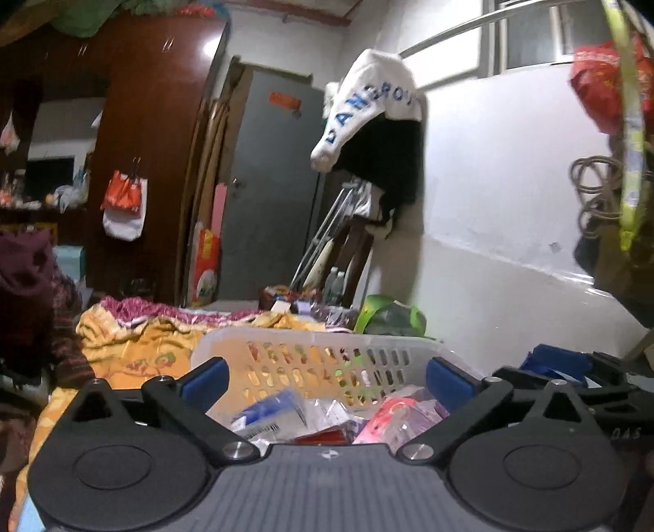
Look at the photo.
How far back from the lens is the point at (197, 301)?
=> approximately 229.5 cm
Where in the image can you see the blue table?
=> blue table not visible
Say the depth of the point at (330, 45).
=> approximately 225.6 cm
